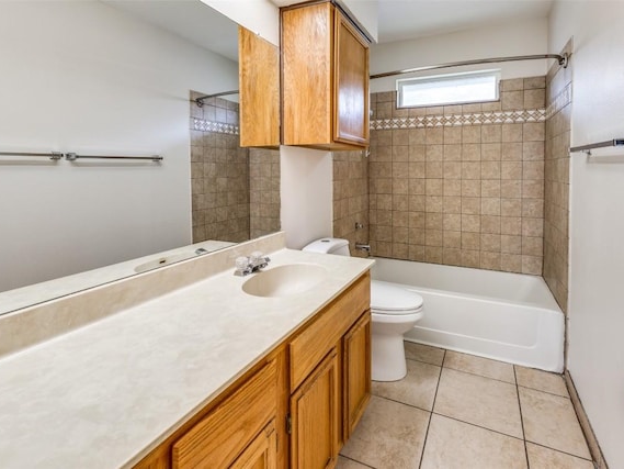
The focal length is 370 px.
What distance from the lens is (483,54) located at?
3134mm

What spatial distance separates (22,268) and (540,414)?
2279 millimetres

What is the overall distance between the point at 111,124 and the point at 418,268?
2995 mm

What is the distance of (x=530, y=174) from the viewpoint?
3106 millimetres

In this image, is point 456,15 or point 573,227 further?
point 456,15

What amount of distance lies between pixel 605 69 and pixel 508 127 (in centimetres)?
162

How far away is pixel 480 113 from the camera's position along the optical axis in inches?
126

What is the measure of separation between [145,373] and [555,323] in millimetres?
2384

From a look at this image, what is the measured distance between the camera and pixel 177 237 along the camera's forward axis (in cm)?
135

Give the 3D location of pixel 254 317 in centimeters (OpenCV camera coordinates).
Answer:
(-17, 24, 107)

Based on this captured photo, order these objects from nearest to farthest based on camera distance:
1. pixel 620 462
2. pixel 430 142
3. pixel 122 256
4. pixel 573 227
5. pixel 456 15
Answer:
pixel 122 256, pixel 620 462, pixel 573 227, pixel 456 15, pixel 430 142

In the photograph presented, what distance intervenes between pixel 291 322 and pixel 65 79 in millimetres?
870

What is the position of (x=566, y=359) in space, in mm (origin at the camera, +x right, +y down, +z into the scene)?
(1494, 736, 2238)

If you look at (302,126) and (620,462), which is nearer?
(620,462)

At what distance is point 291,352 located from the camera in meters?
1.03

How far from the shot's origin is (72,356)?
84 cm

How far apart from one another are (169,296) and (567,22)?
2688 millimetres

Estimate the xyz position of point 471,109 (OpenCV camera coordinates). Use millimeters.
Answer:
(1359, -1072, 3232)

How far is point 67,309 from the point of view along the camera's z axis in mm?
959

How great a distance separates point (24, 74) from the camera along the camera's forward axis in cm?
85

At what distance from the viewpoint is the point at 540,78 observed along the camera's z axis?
301cm

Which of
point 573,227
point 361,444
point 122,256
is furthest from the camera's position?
point 573,227

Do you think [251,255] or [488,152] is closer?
[251,255]
